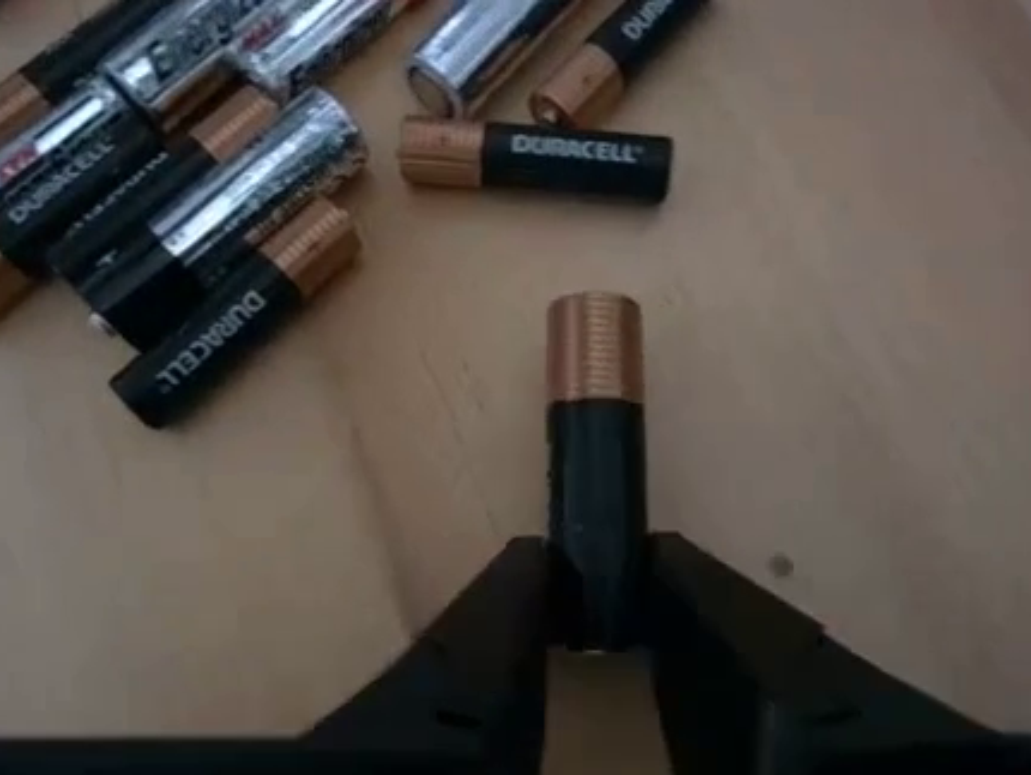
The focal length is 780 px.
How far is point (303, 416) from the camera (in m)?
0.12
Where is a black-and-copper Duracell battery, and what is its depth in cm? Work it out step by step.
Pixel: (248, 310)
Opposite edges: (132, 412), (348, 218)
Size in the image = sqrt((348 - 132)^2 + (412 - 218)^2) = 290 px
Physical size ≈ 4.3 cm
Depth = focal length * physical size / size in the image = 780 * 4.3 / 290 = 11.6 cm
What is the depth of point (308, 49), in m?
0.13
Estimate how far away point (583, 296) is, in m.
0.11
